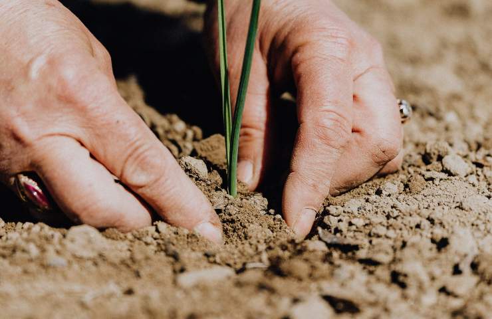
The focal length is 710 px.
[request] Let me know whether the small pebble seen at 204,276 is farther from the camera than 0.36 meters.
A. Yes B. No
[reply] B.
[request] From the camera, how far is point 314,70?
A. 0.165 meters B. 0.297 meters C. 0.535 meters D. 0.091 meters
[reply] B.
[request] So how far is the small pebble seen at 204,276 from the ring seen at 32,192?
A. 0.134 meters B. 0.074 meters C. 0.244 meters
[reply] B.
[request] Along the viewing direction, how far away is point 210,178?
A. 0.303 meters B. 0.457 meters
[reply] A.
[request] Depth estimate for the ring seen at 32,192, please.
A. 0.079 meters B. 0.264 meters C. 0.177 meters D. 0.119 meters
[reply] B.
